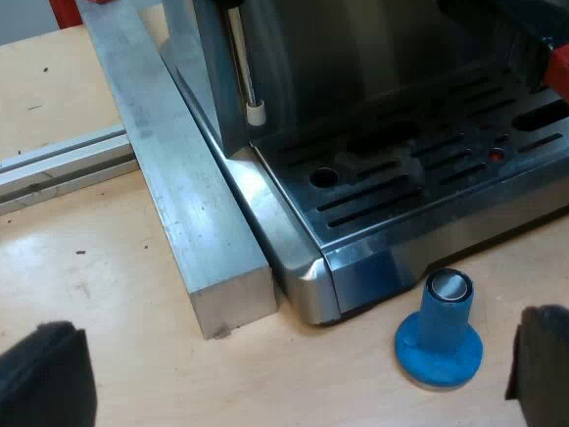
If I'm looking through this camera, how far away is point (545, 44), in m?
Approx. 0.230 metres.

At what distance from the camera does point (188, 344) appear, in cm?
Approx. 37.9 centimetres.

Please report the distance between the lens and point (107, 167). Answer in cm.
Approx. 48.7 centimetres.

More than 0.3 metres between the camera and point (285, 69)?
Yes.

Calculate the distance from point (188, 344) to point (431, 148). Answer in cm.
Approx. 20.7 centimetres.

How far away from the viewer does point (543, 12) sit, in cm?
Approx. 24.2 centimetres.

